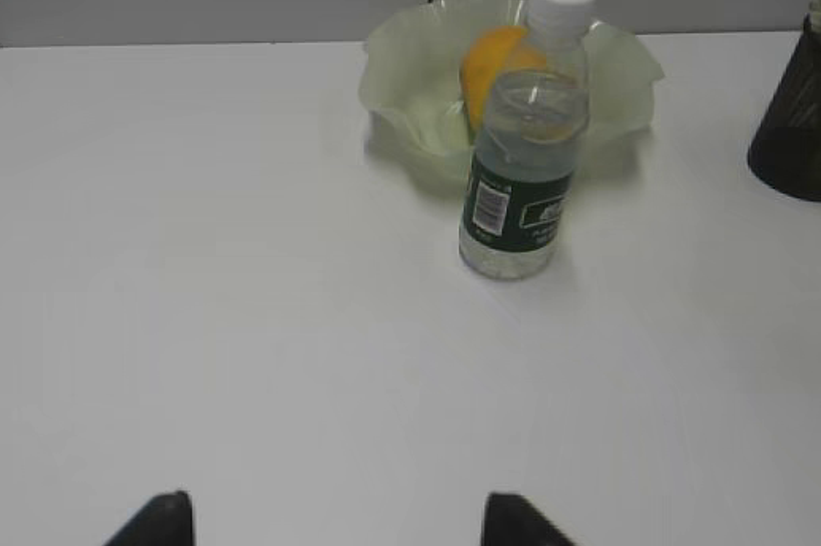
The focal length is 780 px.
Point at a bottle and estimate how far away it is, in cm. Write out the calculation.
Pixel: (537, 105)
Edge pixels: (483, 116), (580, 142)
Apparent size = √((580 − 483)² + (142 − 116)²) = 100 px
True size ≈ 5.3 cm
Depth = focal length × true size ÷ apparent size = 780 × 5.3 ÷ 100 = 41.3 cm
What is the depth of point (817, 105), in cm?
50.0
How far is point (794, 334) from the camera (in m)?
0.452
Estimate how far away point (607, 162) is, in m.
0.565
